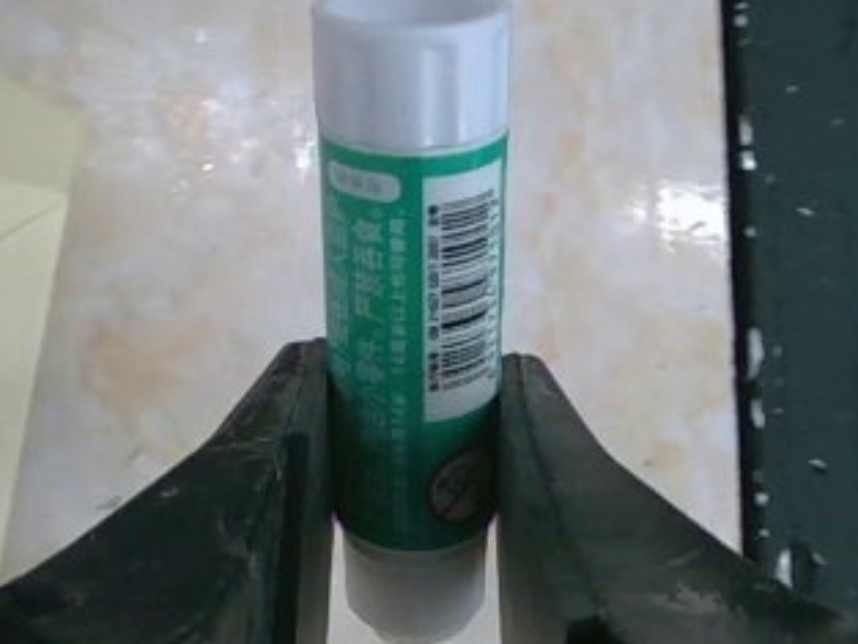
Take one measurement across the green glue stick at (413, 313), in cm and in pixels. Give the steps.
True size: about 1.8 cm
Edge pixels: (327, 313), (503, 313)
Size in the image = 503 - 327 = 176 px
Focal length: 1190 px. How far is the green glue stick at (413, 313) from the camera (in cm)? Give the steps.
Depth = focal length * true size / size in the image = 1190 * 1.8 / 176 = 12.2 cm
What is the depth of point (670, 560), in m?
0.083
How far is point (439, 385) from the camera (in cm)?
12.4
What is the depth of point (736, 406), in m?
0.344
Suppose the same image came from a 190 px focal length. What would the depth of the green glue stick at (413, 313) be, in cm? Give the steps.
Depth = focal length * true size / size in the image = 190 * 1.8 / 176 = 1.9 cm
